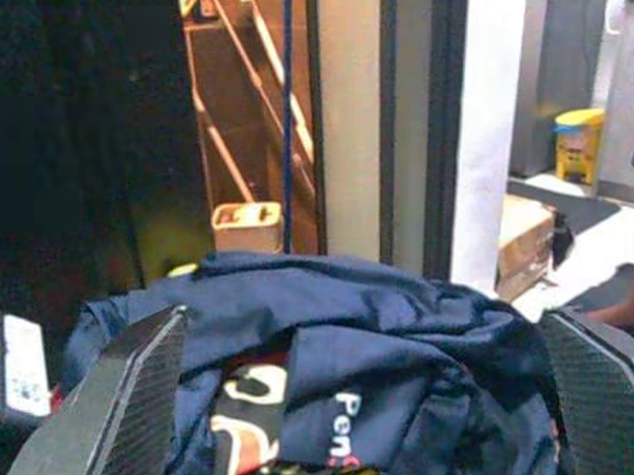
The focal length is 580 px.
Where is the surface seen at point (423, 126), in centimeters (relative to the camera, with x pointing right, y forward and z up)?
(20.8, 112.2, 21.6)

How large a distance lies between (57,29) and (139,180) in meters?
0.151

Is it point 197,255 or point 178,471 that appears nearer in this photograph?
point 178,471

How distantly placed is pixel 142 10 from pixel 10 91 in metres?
0.138

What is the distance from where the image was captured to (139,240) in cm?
57.3

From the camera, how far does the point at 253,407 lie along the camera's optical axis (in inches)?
14.63

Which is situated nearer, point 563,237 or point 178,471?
point 178,471

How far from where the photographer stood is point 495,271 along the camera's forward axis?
135.0 centimetres

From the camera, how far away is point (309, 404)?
0.360m

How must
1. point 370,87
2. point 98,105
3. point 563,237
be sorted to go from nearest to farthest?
point 98,105 → point 370,87 → point 563,237

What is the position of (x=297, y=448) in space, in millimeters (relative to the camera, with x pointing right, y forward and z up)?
(-12, 347, -129)

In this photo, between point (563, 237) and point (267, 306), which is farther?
point (563, 237)

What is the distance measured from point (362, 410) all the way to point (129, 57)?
1.218 ft

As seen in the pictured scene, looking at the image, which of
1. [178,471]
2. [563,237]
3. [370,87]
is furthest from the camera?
[563,237]

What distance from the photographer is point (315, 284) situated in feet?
1.376

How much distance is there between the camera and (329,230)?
1.316 m

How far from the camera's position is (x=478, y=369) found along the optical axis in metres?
0.421

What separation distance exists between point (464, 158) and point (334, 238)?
1.130 feet

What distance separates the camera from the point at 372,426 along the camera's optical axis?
0.363 meters

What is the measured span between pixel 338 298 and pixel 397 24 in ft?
2.432

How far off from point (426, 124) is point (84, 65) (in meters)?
0.757

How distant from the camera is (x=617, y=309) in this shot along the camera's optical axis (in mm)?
1344

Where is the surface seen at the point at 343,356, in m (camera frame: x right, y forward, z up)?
(0.018, 0.371, -0.078)
